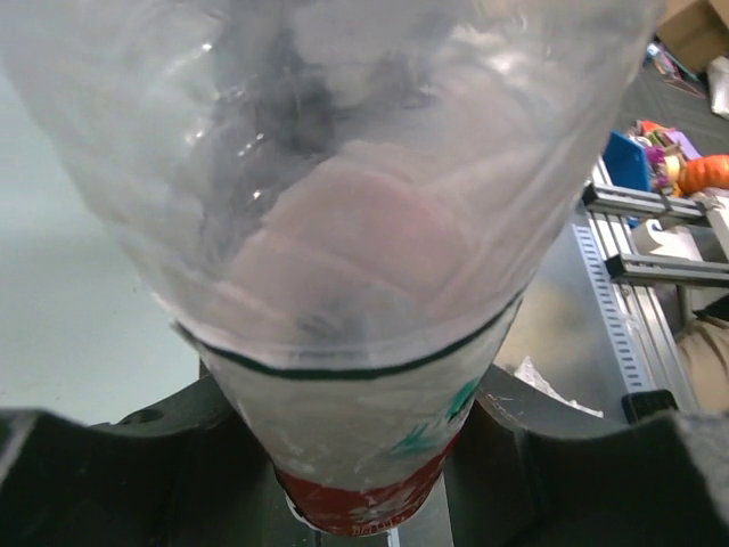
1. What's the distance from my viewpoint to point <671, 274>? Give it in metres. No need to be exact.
About 0.66 m.
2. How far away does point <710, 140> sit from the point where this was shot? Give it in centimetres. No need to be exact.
Depth: 284 cm.
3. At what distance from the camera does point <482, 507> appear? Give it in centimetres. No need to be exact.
8 cm from the camera.
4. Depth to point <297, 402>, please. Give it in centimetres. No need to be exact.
The depth is 7 cm.
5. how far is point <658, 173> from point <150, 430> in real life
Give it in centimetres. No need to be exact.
Best guess: 207 cm.
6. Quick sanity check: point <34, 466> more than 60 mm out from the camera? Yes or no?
no
